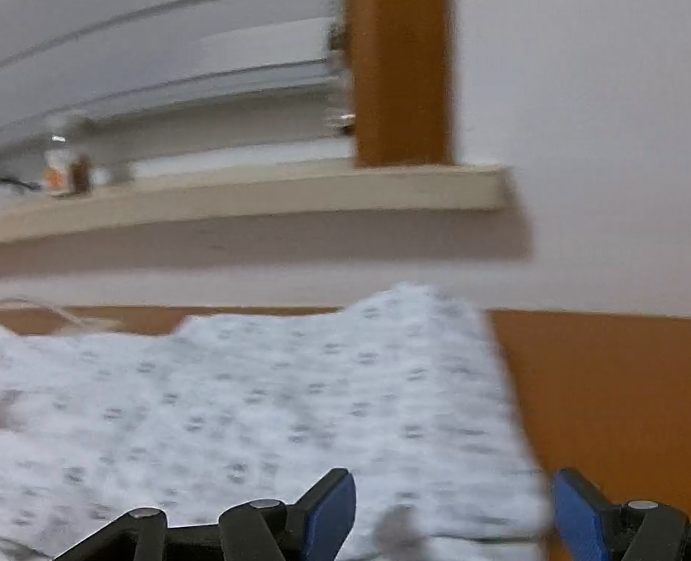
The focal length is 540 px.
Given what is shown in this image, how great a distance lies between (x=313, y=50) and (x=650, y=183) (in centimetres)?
30.6

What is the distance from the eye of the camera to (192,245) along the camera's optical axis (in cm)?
48.5

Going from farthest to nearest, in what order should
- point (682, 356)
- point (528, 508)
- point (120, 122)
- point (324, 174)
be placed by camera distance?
point (120, 122), point (324, 174), point (682, 356), point (528, 508)

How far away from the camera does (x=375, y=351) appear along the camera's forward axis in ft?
0.950

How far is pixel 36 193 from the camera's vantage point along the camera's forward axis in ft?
1.881

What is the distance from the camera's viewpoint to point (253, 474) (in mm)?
226

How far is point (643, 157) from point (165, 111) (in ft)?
1.438

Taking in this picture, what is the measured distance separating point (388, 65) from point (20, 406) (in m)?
0.334

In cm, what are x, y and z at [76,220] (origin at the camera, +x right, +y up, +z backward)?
(-24.6, 5.8, -46.2)

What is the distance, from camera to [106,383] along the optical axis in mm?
314

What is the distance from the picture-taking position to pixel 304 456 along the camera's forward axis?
0.230 meters

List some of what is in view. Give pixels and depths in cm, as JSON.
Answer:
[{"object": "polished orange-brown wooden table", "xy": [649, 416], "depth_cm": 27.2}]

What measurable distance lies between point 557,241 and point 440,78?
0.489 ft

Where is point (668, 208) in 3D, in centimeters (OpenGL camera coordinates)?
(23.6, 5.9, -36.1)

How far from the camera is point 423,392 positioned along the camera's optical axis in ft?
0.800

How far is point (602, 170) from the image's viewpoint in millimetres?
368

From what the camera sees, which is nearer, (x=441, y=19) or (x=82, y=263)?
(x=441, y=19)

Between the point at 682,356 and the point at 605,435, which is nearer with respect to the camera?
the point at 605,435
